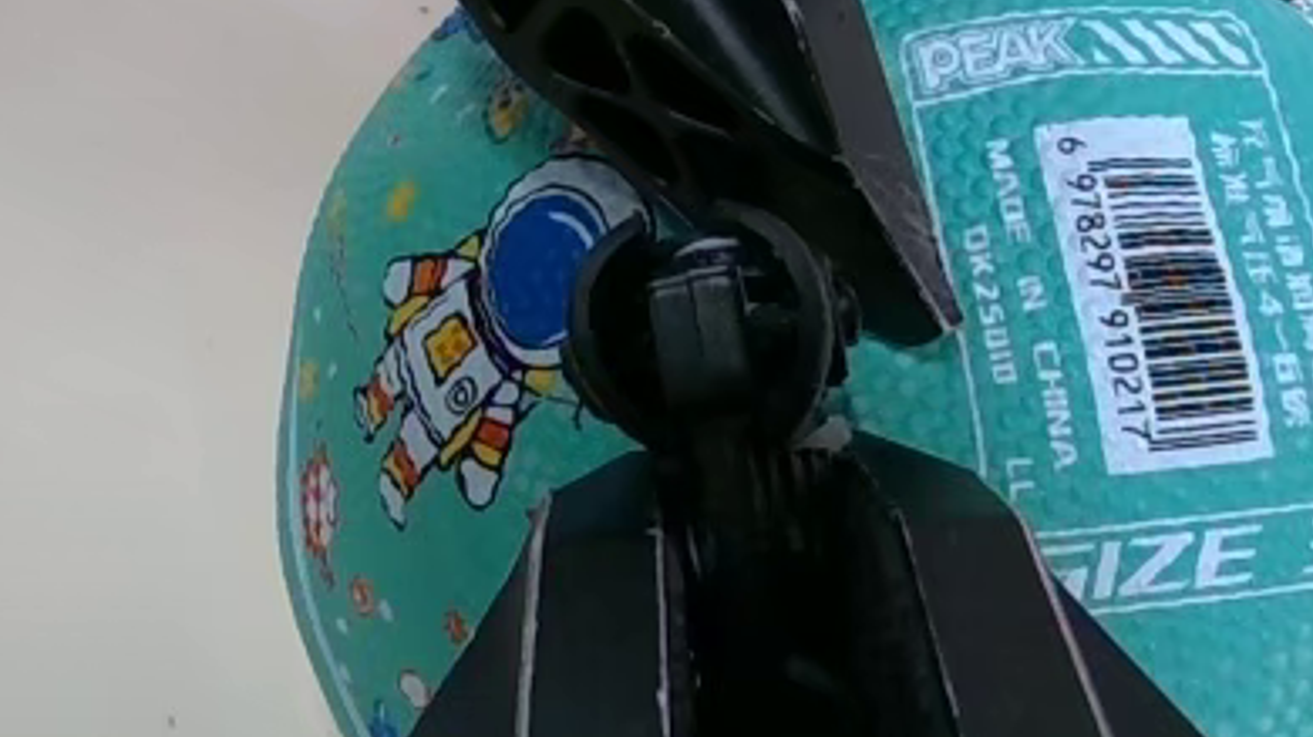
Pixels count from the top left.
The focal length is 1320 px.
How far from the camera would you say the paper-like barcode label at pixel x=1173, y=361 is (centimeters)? 10.4
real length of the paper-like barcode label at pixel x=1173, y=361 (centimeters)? 3.0
